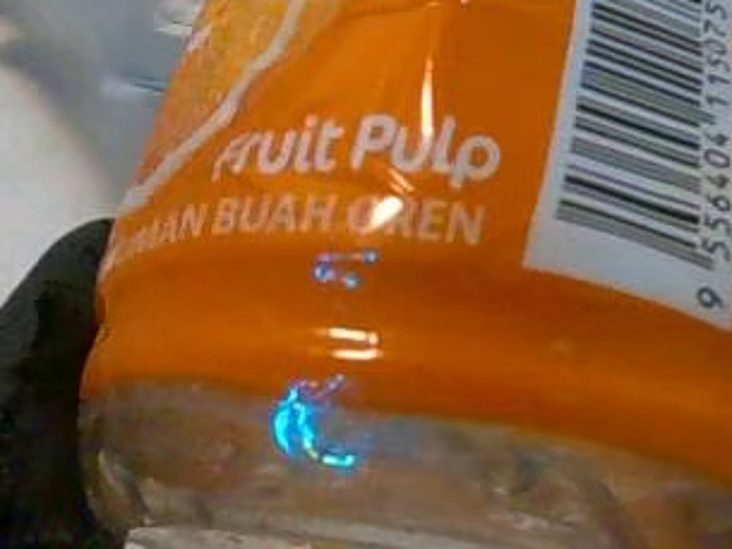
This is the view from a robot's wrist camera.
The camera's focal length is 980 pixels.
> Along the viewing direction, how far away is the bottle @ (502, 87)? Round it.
0.06 metres.
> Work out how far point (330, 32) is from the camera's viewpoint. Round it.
0.07 metres.
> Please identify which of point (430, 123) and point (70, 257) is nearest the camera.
Point (430, 123).
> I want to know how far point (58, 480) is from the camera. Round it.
0.07 metres.
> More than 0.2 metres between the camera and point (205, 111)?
No.
